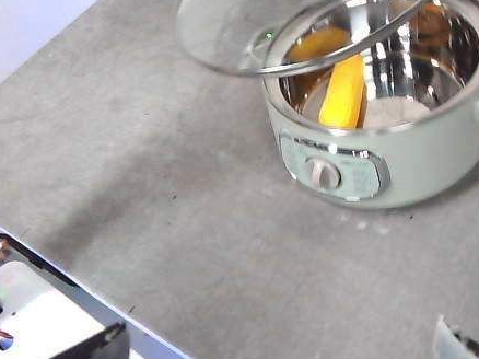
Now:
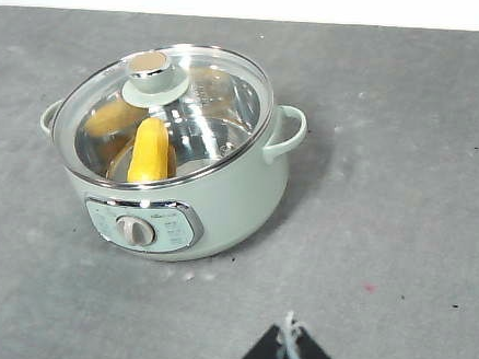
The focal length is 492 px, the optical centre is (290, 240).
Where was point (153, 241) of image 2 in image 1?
[337, 186]
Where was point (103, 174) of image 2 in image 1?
[297, 107]
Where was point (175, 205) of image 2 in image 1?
[366, 154]
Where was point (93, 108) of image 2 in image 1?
[300, 37]
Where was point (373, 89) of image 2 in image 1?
out of view
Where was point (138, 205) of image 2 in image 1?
[326, 148]
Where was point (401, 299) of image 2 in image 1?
out of view
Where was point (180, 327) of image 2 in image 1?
[348, 276]
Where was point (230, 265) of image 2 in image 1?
[406, 222]
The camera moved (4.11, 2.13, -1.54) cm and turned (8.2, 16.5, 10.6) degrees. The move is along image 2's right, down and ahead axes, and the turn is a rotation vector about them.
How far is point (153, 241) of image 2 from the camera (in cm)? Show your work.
In image 1: (337, 186)
Lens distortion: small
Without the rotation = (337, 186) rotated by (-8.2, -16.5, -10.6) degrees = (190, 262)
Parallax in x = 190 - 153 = 37 px
Pixels from centre = 190 - 290 = -100 px
Depth = (focal length * move right - pixels from centre * move ahead) / parallax = (492 * 4.11 - (-100) * (-1.54)) / 37 = (2022.12 - 154) / 37 = 1868.12 / 37 = 50.5 cm
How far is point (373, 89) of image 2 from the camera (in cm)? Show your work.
In image 1: out of view, so can't triangulate
Depth: about 73.4 cm
